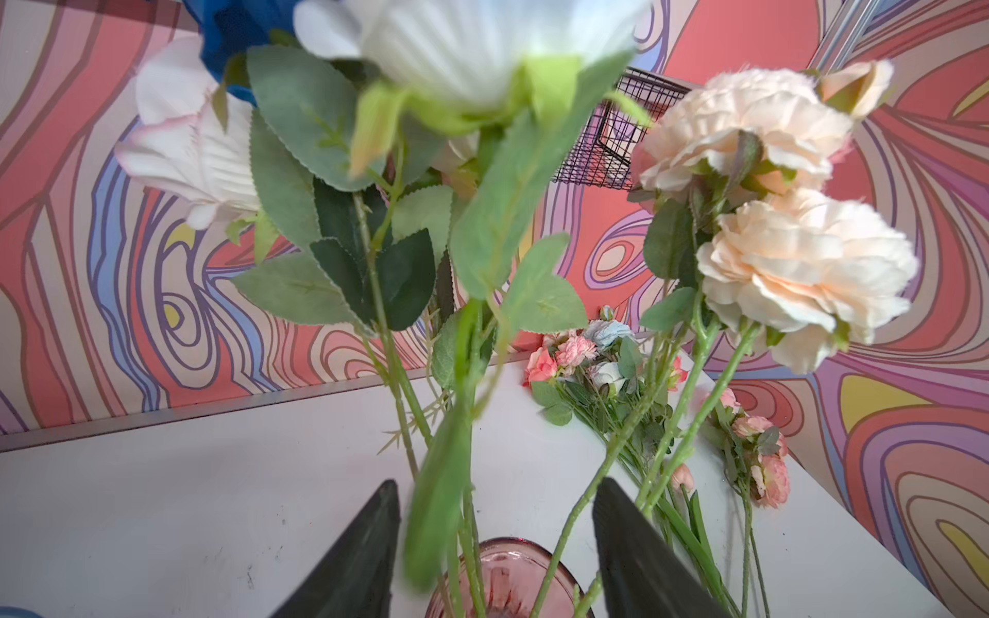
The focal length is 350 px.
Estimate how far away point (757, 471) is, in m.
0.509
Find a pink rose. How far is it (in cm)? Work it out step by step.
Position in the image: (578, 350)
Endpoints: (556, 359), (593, 343)
Size in the image = sqrt((593 - 556)^2 + (359 - 343)^2) = 40 px
True size: about 7.1 cm
Distance = focal length * true size / size in the image = 350 * 7.1 / 40 = 62.1 cm
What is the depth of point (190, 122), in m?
0.126
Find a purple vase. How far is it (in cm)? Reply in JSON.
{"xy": [513, 559], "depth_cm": 21.9}
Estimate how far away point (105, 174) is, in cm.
33.9
